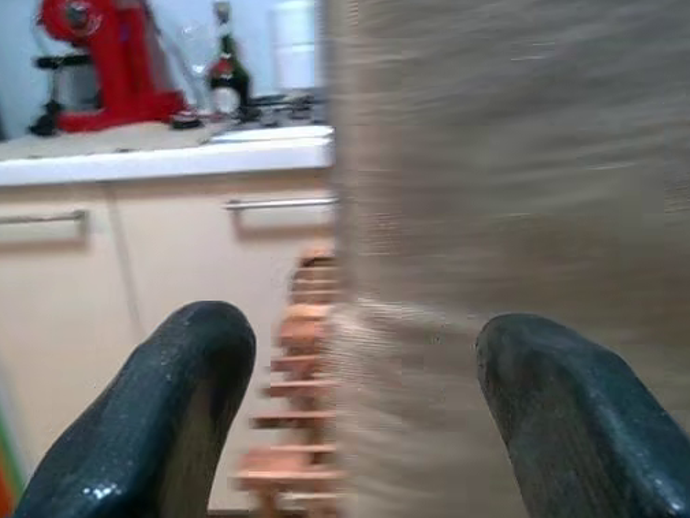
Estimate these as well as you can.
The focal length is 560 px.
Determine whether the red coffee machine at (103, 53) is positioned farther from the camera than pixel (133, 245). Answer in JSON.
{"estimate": true}
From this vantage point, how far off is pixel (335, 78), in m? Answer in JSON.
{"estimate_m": 0.265}
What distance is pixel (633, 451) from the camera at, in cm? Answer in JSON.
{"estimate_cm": 6.2}
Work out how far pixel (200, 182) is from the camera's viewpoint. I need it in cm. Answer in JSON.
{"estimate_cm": 80.2}
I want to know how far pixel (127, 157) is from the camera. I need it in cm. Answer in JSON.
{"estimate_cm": 79.9}
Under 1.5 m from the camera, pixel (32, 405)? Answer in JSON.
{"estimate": true}
